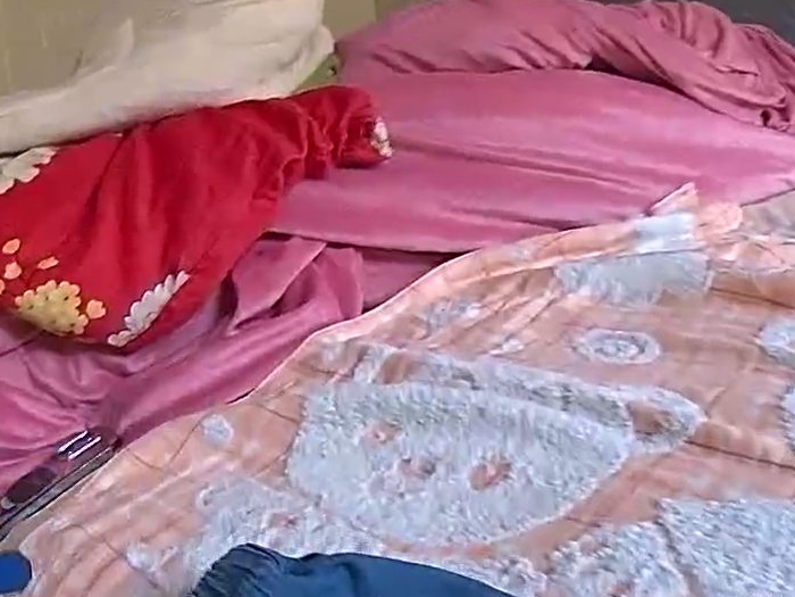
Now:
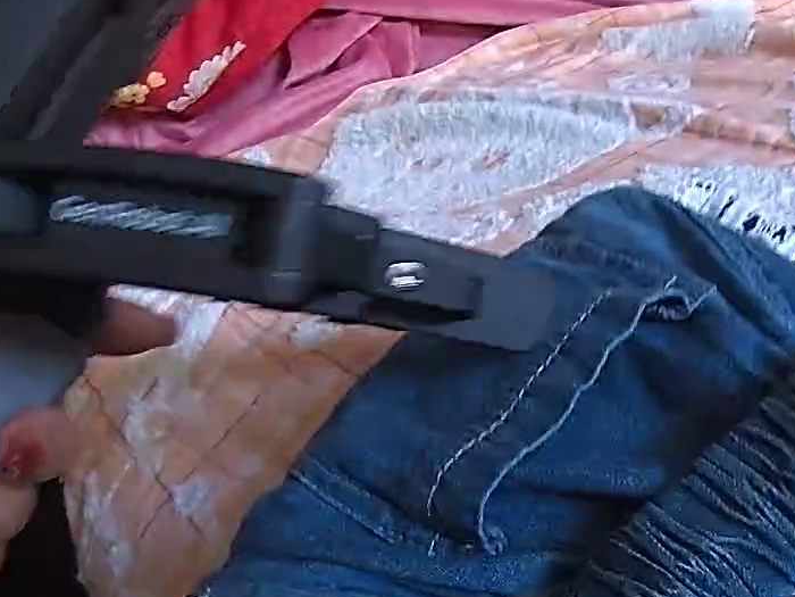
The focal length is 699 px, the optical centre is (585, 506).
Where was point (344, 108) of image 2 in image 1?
[299, 360]
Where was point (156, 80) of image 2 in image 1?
[95, 309]
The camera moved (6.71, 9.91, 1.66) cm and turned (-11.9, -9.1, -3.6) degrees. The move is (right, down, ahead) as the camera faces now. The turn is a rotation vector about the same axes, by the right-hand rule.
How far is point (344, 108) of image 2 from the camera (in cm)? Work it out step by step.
Same point in image 1: (299, 360)
Lens distortion: too large to triangulate
Depth ≈ 49.3 cm
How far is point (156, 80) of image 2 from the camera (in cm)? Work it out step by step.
Same point in image 1: (95, 309)
Lens distortion: too large to triangulate
Depth ≈ 44.3 cm
